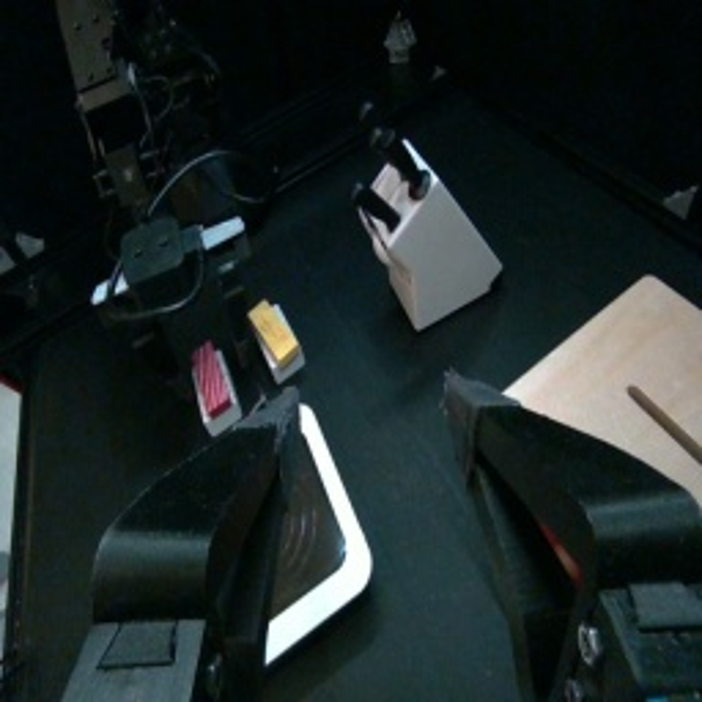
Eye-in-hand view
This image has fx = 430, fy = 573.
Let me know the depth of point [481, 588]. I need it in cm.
around 31.4 cm

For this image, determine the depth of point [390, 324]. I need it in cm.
around 47.2 cm

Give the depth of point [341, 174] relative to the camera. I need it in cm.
around 66.1 cm

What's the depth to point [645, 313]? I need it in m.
around 0.375 m

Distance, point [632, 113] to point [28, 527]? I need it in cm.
around 79.5 cm

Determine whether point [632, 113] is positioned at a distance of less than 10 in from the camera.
no

